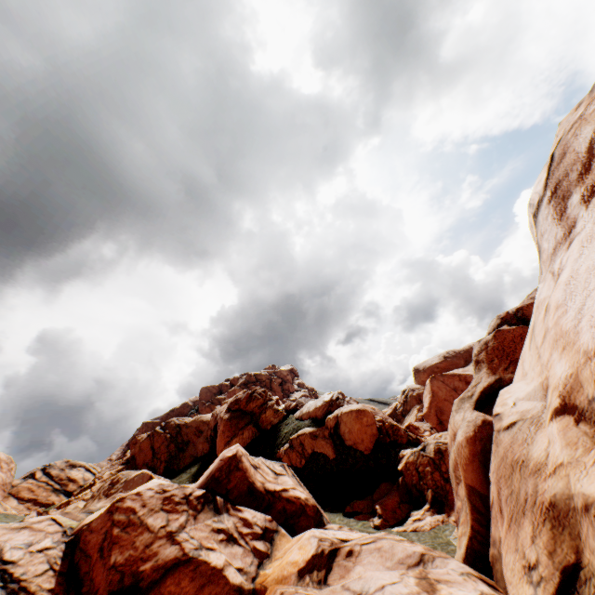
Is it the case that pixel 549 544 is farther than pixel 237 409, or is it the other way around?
pixel 237 409

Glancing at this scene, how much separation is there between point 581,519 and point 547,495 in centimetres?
80

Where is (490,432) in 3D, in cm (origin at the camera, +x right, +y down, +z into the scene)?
(714, 501, 1102)

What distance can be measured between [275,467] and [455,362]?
67.2 metres

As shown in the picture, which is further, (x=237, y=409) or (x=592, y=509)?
(x=237, y=409)

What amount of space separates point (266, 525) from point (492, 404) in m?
11.6

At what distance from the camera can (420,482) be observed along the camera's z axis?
27.1 meters

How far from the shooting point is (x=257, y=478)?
16.7m

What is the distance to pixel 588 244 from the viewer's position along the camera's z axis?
22.3 ft

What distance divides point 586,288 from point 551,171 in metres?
5.46

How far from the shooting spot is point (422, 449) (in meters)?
29.3

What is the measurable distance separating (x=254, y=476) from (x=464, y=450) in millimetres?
11148

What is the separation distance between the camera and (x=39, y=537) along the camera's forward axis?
38.0ft

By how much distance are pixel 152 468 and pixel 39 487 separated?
100 ft

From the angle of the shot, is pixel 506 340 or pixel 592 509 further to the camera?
pixel 506 340

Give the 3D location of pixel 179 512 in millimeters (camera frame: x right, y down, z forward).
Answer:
(-4762, 8715, 12047)

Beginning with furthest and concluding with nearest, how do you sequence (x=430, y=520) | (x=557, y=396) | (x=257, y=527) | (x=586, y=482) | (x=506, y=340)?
(x=430, y=520) → (x=506, y=340) → (x=257, y=527) → (x=557, y=396) → (x=586, y=482)

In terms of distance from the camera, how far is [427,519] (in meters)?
23.6

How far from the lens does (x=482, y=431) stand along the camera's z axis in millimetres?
10859

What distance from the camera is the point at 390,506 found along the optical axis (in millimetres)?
25766

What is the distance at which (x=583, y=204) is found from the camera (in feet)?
25.0

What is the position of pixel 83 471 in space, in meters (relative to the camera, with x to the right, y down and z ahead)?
(-53.84, 43.80, 74.75)

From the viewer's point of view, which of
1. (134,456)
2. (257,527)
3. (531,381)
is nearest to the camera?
(531,381)
